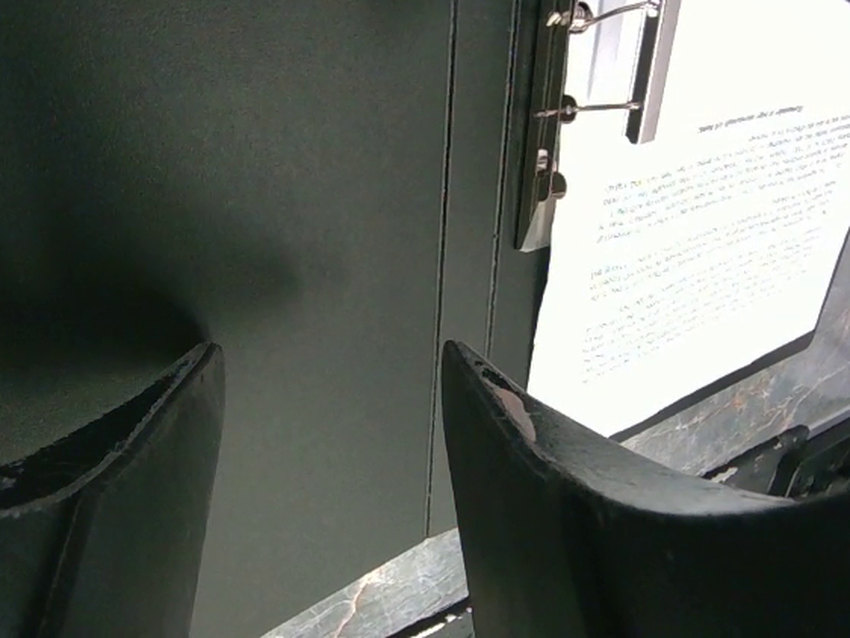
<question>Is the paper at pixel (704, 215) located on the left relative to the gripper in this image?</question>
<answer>no</answer>
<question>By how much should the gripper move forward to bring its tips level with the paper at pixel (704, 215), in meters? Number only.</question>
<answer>0.093</answer>
